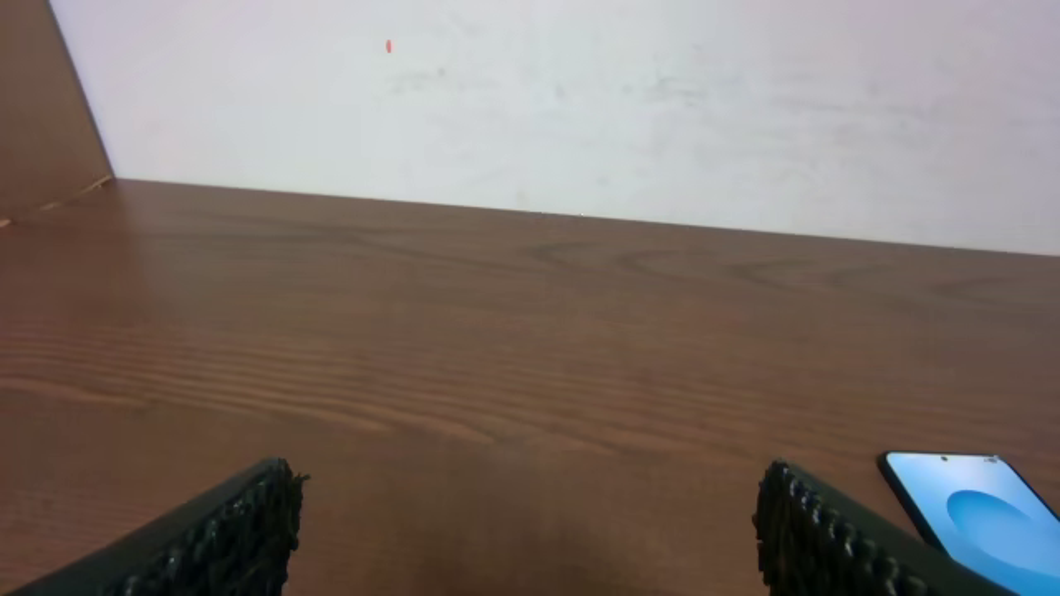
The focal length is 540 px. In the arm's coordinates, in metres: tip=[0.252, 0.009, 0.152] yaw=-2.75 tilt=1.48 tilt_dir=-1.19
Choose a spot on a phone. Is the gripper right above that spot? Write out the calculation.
Phone: at (981, 514)
Going straight down, the gripper lands: below the image
Error right in the image ≈ 0.252 m
Error up in the image ≈ 0.121 m
Image right, in the arm's axes = (cos(yaw), sin(yaw)) = (cos(-2.75), sin(-2.75)) = (-0.924, -0.382)
Image up, in the arm's axes = (-sin(yaw), cos(yaw)) = (0.382, -0.924)
Move = error right × image right + error up × image up = 0.252 × (-0.924, -0.382) + 0.121 × (0.382, -0.924) = (-0.187, -0.208) m
Goal = tip + move = (0.252, 0.009) + (-0.187, -0.208) = (0.065, -0.199) m
Length of the move = √((-0.187)² + (-0.208)²) = 0.280 m
Lined up (within 0.02 m)? 0.280 ≥ 0.02, so no
